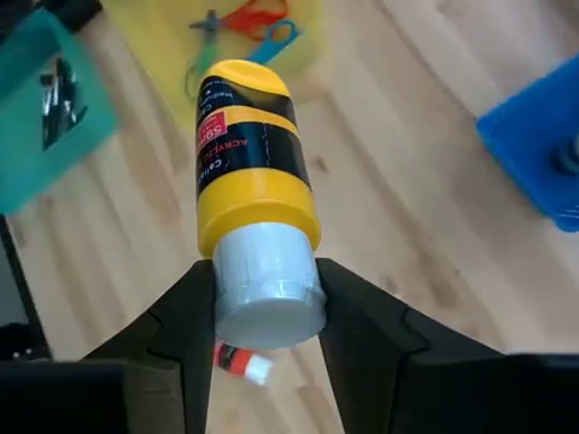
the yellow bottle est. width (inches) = 1.2
